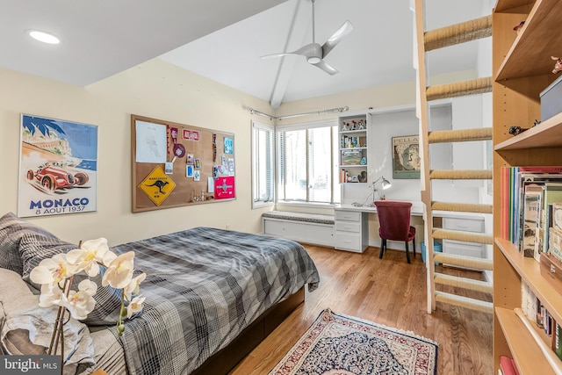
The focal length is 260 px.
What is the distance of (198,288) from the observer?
1569 millimetres

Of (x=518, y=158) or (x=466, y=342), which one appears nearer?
(x=518, y=158)

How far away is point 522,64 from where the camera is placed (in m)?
1.06

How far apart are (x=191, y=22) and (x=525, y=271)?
205 cm

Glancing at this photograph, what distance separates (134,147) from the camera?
3074 mm

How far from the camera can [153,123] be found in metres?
3.26

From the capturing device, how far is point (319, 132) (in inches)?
202

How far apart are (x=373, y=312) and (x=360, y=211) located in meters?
1.96

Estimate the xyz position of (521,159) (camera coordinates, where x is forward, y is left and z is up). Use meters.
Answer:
(1.18, -1.11, 0.13)

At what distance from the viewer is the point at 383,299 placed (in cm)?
258

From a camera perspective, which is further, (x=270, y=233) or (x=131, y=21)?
(x=270, y=233)

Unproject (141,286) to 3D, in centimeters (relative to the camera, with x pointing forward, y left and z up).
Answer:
(157, 86, -61)

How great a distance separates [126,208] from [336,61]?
3828 mm

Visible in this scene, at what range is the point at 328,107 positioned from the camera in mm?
4910

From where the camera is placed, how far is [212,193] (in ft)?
13.4

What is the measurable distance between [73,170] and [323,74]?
12.8 feet

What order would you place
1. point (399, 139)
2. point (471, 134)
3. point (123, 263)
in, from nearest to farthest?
point (123, 263), point (471, 134), point (399, 139)

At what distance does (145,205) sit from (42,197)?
38.1 inches

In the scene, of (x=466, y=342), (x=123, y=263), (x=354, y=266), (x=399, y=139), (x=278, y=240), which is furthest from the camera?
(x=399, y=139)

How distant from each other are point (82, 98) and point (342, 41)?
355 centimetres

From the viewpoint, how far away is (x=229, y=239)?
2678 millimetres

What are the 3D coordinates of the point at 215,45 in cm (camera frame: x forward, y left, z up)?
(354, 91, 197)

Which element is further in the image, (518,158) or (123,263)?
(518,158)
